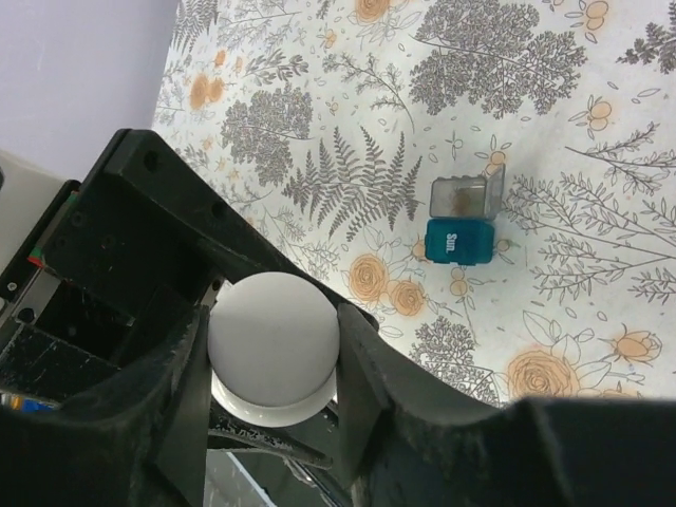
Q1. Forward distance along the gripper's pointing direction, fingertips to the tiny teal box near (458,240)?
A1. Around 11.8 centimeters to go.

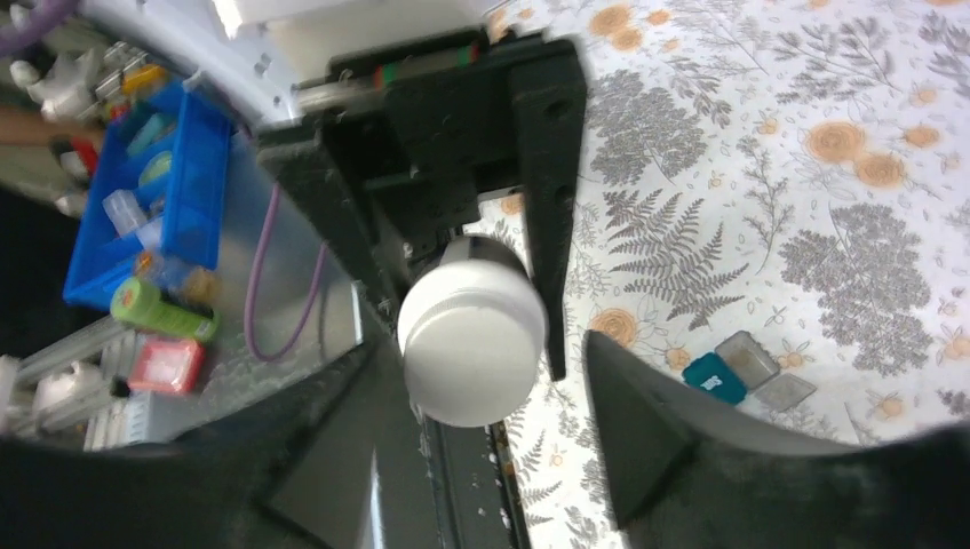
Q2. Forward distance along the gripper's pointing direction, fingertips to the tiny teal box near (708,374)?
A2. Around 9.3 centimeters to go.

